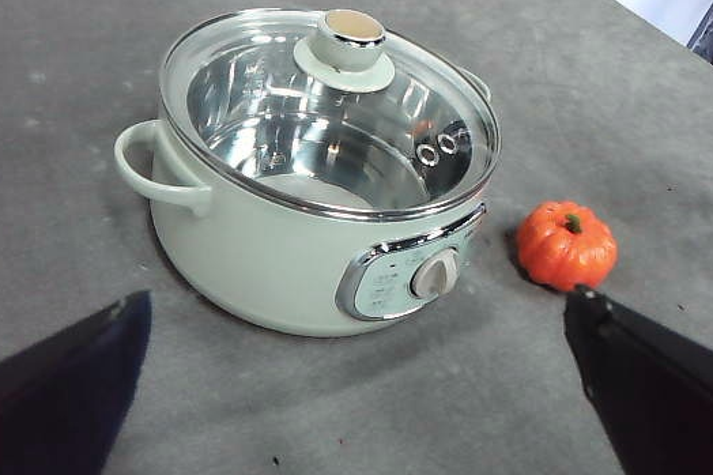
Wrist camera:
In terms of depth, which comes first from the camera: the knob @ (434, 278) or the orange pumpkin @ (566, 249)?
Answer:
The knob
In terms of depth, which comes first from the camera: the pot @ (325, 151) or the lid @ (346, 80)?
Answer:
The lid
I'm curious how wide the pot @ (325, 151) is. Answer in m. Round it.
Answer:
Around 0.23 metres
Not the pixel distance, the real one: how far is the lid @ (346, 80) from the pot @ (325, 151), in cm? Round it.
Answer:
Around 15 centimetres
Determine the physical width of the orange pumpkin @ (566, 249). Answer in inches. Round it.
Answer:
Around 3 inches
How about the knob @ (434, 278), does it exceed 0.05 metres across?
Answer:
No
